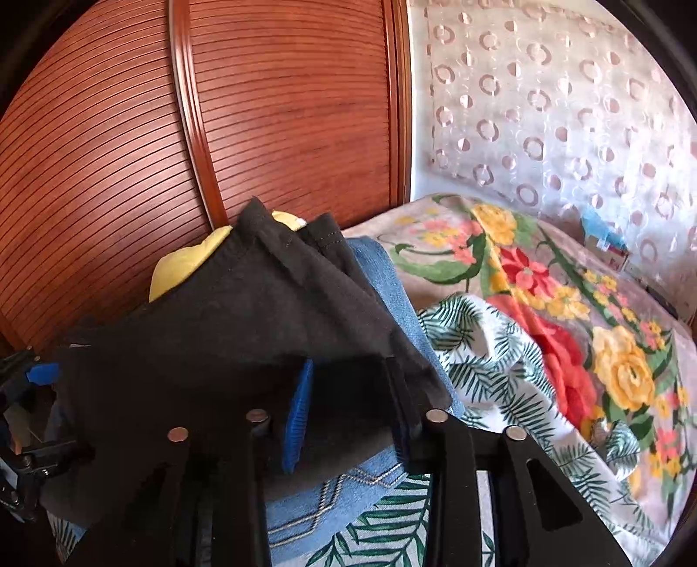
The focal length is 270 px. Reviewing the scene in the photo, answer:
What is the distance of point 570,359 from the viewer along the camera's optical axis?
42.5 cm

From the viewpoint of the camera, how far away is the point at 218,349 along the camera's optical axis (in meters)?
0.12

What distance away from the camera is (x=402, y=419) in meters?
0.07

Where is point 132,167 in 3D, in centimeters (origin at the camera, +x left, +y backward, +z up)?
(49.4, -42.1, 30.1)

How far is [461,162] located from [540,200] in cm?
51.6

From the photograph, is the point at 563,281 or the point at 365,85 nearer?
the point at 563,281

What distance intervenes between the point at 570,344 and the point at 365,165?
0.85 meters

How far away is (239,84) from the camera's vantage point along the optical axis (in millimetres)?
468

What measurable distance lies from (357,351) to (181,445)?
0.292 ft

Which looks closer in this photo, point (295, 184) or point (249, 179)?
point (249, 179)

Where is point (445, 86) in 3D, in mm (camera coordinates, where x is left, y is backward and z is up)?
(-547, -1124, 1204)

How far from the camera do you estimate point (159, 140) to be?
43.9 cm

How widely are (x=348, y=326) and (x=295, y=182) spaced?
0.73 meters

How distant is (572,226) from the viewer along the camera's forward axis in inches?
41.23

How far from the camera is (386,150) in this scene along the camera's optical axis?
0.94m

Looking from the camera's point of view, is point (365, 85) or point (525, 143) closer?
point (365, 85)

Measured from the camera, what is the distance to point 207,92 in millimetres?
433

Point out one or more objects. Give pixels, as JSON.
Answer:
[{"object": "palm-leaf sheet", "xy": [479, 349]}]
